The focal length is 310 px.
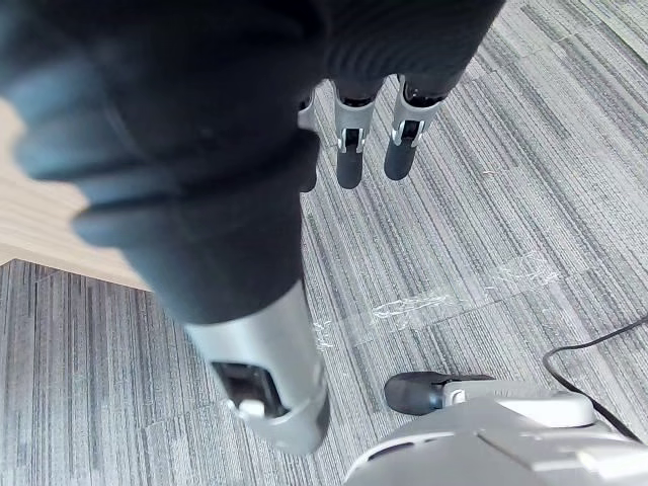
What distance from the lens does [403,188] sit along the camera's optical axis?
64.5 centimetres

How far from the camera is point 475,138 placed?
63.0cm

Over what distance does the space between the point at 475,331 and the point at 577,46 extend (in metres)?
0.635

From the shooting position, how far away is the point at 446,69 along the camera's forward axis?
8.1 centimetres

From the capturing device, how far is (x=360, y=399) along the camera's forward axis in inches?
21.87

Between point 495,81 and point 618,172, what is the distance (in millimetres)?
297

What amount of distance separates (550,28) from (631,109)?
255 mm

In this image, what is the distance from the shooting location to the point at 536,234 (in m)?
0.545

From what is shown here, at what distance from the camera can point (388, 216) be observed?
2.087 feet

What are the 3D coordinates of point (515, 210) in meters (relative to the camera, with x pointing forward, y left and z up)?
(0.566, -0.371, 0.085)

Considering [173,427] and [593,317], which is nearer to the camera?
[593,317]

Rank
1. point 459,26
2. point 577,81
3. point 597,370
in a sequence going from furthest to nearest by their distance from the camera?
point 577,81, point 597,370, point 459,26

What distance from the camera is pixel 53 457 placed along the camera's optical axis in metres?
0.727

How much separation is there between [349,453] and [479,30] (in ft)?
2.005

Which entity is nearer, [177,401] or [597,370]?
[597,370]

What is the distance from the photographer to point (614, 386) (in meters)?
0.453

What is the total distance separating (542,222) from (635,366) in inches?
10.12

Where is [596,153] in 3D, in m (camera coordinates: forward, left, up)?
(0.552, -0.513, 0.187)

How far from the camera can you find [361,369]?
0.569 metres

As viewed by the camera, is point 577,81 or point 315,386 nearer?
point 315,386

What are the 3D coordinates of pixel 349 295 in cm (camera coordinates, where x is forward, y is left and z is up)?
(61.4, -7.0, -7.9)

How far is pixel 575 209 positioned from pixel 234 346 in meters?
0.684

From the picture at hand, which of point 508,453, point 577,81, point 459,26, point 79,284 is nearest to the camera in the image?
point 459,26
